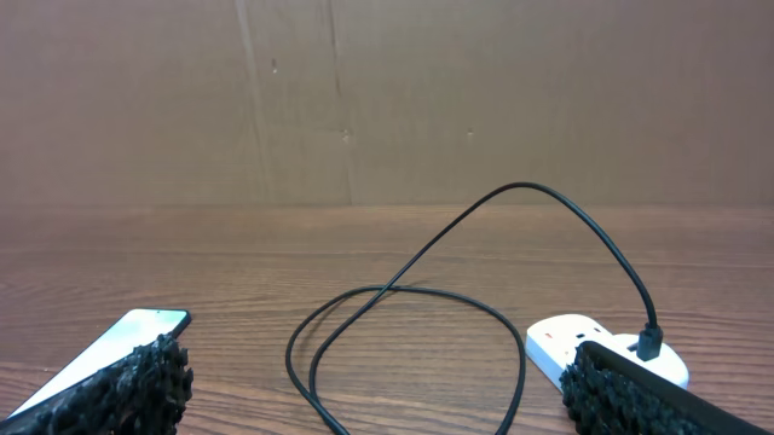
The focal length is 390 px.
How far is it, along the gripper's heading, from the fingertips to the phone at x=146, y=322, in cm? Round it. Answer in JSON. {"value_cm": 25}
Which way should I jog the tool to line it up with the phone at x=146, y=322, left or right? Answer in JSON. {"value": "left"}
